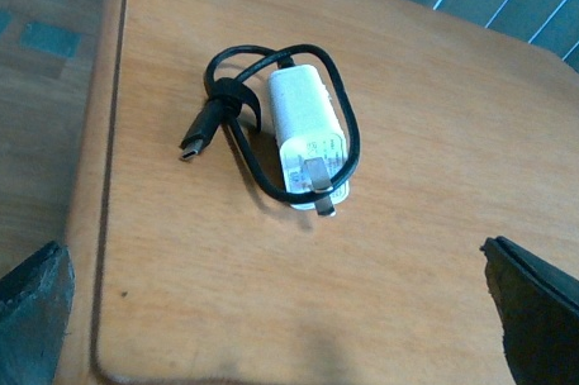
Operator: how far from the charger are the gripper tips right now
In inches, please.
Robot: ~3.5 inches
